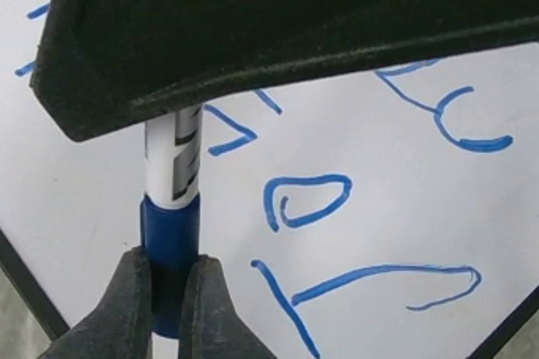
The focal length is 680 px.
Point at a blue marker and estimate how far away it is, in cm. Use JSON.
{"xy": [170, 205], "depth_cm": 13.3}
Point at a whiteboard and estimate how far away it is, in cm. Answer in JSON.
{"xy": [418, 185], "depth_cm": 26.7}
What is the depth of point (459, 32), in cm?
7.8
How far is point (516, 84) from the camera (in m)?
0.33
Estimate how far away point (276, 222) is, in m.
0.24
